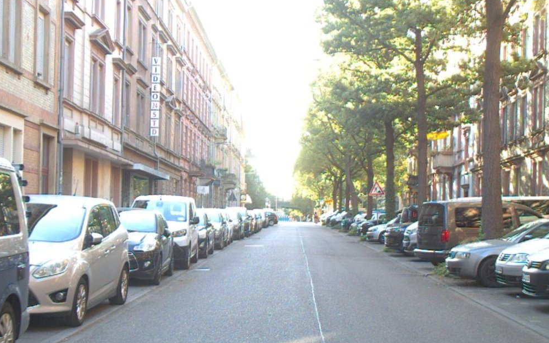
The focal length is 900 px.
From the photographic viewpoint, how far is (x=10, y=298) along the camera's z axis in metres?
7.88

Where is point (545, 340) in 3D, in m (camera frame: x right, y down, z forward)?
(3.42, 2.04, 11.44)

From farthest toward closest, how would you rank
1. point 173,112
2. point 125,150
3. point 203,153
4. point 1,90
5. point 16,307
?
point 203,153 → point 173,112 → point 125,150 → point 1,90 → point 16,307

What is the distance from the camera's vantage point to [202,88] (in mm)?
75125

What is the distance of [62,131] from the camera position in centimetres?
3036

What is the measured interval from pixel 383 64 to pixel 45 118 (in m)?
21.9

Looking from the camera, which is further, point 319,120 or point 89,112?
point 319,120

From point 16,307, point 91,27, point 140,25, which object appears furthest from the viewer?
point 140,25

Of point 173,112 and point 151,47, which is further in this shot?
point 173,112

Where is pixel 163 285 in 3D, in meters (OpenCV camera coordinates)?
(-2.27, 2.22, 18.23)

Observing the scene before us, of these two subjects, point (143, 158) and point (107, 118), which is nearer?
point (107, 118)

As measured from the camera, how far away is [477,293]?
57.9 ft

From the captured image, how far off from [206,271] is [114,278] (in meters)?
9.12

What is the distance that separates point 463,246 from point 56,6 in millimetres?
16674

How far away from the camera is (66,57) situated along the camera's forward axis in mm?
31130

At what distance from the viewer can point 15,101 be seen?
25484mm

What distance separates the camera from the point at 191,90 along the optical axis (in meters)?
69.4

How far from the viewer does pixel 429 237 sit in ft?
82.1

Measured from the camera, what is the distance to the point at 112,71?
129 feet

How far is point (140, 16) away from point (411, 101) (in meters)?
14.5

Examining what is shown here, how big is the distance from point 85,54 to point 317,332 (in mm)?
24345

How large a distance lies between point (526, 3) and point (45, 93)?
49.0ft

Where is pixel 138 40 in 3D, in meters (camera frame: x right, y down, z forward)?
(-6.95, -6.39, 45.61)
